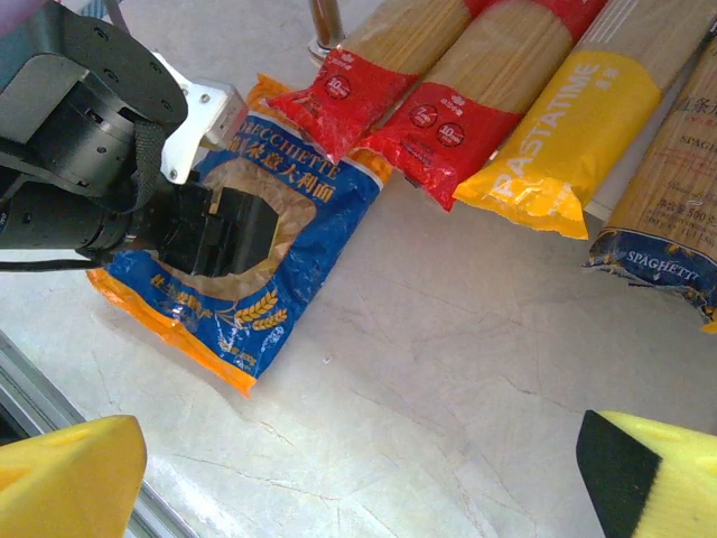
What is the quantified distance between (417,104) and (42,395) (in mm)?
402

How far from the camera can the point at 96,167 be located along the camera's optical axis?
0.651 feet

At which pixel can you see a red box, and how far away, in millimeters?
(336, 107), 334 millimeters

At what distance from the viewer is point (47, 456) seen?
7.2 cm

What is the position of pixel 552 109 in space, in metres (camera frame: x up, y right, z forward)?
(0.115, 0.143, 0.312)

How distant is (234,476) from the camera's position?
0.34 meters

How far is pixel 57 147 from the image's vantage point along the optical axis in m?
0.19

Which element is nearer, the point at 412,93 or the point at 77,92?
the point at 77,92

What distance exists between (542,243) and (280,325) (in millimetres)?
235

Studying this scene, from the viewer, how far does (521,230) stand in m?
0.39

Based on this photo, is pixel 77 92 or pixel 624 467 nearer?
pixel 624 467

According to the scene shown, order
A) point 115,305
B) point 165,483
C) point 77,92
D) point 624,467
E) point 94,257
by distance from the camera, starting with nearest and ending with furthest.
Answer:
point 624,467 < point 77,92 < point 94,257 < point 165,483 < point 115,305

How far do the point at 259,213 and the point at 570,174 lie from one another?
0.21m

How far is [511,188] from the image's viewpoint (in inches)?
11.72

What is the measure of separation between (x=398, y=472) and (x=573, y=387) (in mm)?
149

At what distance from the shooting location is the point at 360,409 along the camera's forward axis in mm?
348

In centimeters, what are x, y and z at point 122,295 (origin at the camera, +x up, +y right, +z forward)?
(-2.1, -19.5, 37.1)

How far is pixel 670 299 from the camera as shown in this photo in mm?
351
